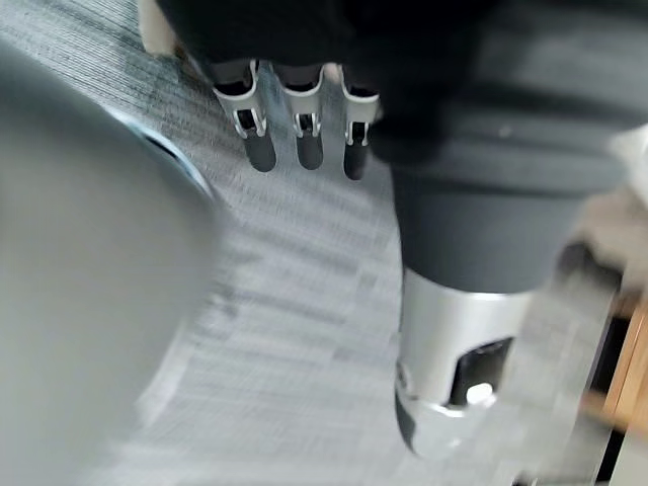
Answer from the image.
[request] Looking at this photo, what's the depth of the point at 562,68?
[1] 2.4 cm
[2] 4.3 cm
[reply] [2]
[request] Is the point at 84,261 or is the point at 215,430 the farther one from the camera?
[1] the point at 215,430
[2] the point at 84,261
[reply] [1]
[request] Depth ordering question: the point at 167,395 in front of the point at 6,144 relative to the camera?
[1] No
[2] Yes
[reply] [1]
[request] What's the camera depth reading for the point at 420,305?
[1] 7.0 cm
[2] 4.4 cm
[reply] [1]
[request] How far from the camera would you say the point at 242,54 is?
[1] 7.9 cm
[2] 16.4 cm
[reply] [1]
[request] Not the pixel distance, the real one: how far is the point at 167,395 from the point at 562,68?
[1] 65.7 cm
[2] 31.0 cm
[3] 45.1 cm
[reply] [1]
